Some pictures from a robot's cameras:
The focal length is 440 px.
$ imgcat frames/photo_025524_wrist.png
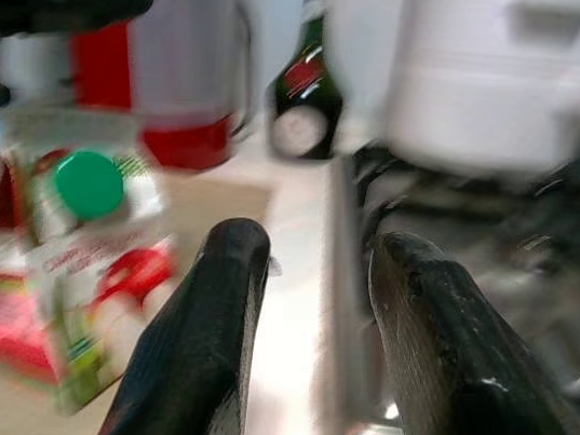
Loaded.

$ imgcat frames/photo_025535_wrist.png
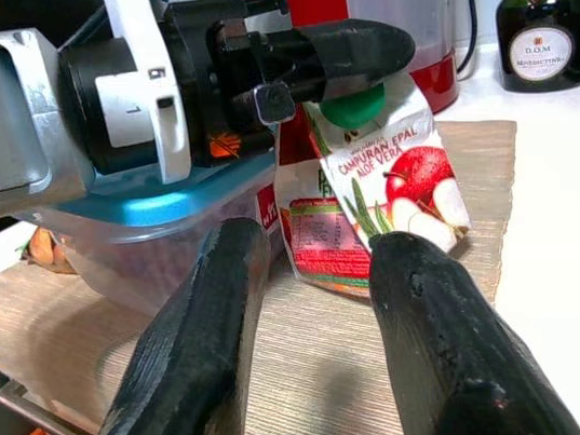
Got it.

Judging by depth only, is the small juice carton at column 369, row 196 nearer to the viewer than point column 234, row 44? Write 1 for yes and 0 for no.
0
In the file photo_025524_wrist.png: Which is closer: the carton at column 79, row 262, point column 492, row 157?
the carton at column 79, row 262
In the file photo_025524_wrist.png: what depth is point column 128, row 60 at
43.0 cm
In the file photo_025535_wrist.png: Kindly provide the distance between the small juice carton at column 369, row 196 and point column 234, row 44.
9.3 cm
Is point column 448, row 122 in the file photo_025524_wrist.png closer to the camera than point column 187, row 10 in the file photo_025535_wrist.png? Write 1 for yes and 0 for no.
0
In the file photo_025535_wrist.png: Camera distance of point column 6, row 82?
12.6 cm
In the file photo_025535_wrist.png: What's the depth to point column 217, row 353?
6.0 cm
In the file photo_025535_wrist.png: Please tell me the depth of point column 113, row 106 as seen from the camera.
13.6 cm
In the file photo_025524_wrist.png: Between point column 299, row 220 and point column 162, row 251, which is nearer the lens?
point column 162, row 251
